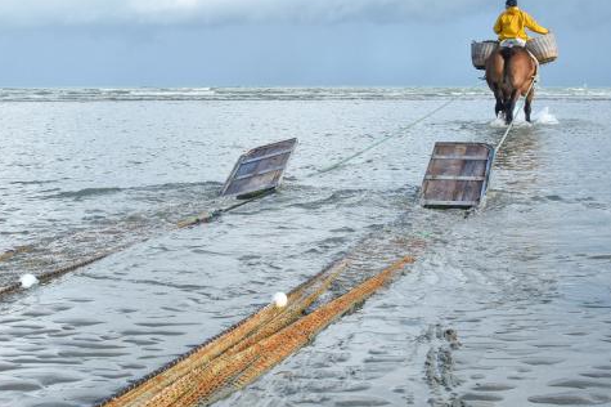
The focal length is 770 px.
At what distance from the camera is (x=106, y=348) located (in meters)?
5.50

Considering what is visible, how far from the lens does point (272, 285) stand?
23.7 ft

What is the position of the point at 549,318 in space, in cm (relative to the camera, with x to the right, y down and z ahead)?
(189, 88, 604)

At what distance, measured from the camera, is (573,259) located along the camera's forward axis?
8.04m

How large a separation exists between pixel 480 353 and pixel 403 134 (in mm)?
20820

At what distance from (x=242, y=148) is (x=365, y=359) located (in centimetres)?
1703

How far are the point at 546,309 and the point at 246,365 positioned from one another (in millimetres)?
2660

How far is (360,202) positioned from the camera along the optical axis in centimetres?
1210

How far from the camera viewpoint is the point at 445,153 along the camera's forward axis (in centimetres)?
1270

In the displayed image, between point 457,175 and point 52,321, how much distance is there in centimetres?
747

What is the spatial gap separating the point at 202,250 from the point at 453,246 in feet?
9.31

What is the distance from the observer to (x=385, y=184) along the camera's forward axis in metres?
14.0

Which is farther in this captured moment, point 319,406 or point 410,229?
point 410,229

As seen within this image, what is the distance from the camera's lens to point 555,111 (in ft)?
134

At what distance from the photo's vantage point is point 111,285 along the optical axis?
729cm

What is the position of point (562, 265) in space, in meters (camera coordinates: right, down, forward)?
(2.57, 0.62, 7.78)

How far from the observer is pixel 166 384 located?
4.57 metres

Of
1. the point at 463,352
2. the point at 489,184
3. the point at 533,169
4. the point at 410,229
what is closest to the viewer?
the point at 463,352

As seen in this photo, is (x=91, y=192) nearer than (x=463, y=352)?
No

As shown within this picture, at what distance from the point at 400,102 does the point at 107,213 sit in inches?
1904

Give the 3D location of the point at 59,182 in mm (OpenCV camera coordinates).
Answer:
(-4694, -415, 14824)

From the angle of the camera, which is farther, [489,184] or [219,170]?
[219,170]

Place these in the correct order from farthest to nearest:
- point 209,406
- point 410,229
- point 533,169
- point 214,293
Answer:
point 533,169
point 410,229
point 214,293
point 209,406
